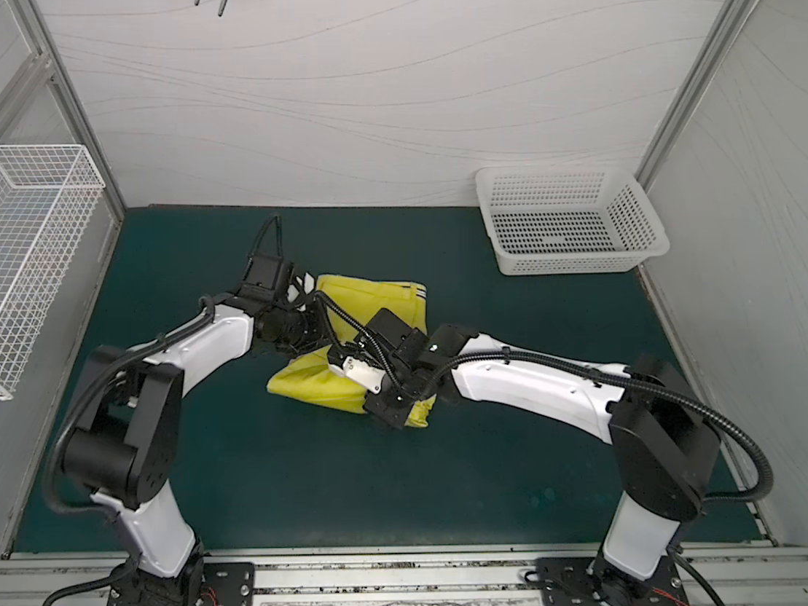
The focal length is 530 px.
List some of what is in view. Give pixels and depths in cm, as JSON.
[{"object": "aluminium base rail", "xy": [296, 586], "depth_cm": 76.5}, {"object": "white plastic perforated basket", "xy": [586, 219], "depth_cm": 122.0}]
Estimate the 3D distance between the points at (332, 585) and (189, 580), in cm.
21.3
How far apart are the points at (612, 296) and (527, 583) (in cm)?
58.4
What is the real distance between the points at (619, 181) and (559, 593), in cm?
83.0
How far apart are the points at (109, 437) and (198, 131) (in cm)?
76.0
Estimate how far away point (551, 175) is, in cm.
119.3
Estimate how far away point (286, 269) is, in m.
0.791
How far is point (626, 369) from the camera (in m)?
0.507
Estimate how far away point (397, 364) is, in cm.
67.4
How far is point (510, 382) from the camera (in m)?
0.554
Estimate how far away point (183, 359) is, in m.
0.537
